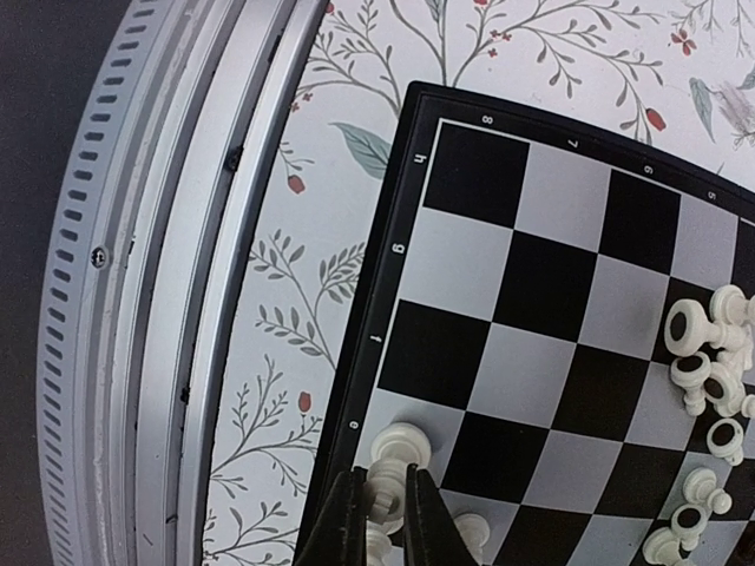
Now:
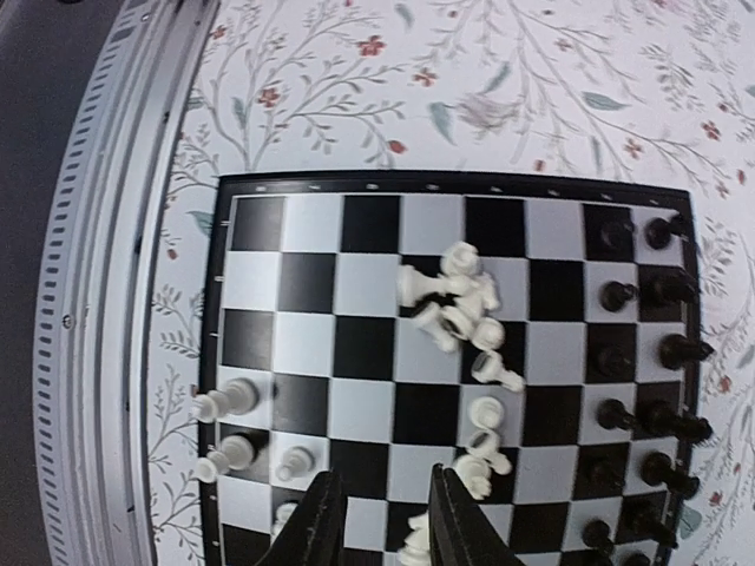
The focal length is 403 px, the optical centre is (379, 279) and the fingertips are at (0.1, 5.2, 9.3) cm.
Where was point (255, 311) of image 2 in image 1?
[455, 315]
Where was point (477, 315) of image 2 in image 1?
[739, 379]
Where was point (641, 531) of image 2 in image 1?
out of view
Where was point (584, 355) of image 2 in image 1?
out of view
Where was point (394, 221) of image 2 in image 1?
[670, 227]
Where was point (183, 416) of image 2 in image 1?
[279, 433]
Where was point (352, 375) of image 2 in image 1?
[575, 429]
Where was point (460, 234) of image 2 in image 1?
[731, 268]
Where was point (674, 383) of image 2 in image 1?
out of view
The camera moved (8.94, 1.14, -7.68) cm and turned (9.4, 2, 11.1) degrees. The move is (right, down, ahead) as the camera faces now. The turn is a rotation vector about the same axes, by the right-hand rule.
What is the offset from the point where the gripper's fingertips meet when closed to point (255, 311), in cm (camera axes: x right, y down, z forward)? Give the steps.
Match in image 1: (455, 315)
Lens distortion: small
With the camera's turn undone = (455, 315) rotated by (-9.4, -2, -11.1) degrees = (454, 368)
Shift in x = 454 - 255 = 199 px
Pixels from centre = 454 - 379 = 75 px
Depth = (focal length * move right - pixels from centre * move ahead) / shift = (403 * 8.94 - 75 * (-7.68)) / 199 = (3602.82 - (-576)) / 199 = 4178.82 / 199 = 21.0 cm
Right of the camera ~ -6.7 cm
Down from the camera ~ 1.7 cm
From the fingertips = (right, down, depth) - fingertips = (-6.7, 1.7, 21.0) - (0.1, 5.2, 9.3) = (-6.8, -3.5, 11.7) cm
Between the fingers? no
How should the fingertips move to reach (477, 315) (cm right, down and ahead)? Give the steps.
Match in image 1: (739, 379)
Lens distortion: too large to triangulate
Depth ~ 18.0 cm
Right of the camera = (x - centre x) * depth / focal length = (477 - 379) * 18.0 / 403 = 4.4 cm
Down from the camera = (y - centre y) * depth / focal length = (315 - 279) * 18.0 / 403 = 1.6 cm
From the fingertips = (right, down, depth) - fingertips = (4.4, 1.6, 18.0) - (0.1, 5.2, 9.3) = (4.3, -3.6, 8.7) cm
Between the fingers? no
